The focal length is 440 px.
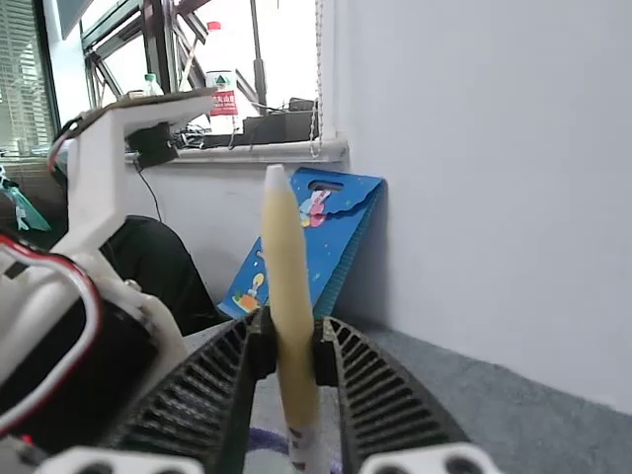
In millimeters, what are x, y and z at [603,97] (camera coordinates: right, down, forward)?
(252, -128, 406)

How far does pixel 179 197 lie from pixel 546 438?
1194mm

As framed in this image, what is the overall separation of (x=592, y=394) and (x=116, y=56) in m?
2.73

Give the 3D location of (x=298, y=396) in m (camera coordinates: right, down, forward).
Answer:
(-0.008, 0.045, 0.127)

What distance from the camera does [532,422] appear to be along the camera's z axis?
0.42 meters

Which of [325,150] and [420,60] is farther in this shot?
[325,150]

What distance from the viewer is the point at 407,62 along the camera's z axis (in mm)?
581

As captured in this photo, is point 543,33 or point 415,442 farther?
point 543,33

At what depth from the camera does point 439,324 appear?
59.3 cm

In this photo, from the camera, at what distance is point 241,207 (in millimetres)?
1060

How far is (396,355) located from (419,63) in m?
0.37

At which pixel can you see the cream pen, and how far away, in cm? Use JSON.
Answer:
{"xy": [283, 268], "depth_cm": 11.2}

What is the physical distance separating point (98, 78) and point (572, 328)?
9.762 feet

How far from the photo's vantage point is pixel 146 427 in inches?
3.15

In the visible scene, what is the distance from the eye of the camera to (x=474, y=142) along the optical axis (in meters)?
0.52

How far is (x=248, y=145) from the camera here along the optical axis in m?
0.91

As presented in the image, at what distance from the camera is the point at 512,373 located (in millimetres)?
501

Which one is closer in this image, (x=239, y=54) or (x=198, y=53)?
(x=239, y=54)
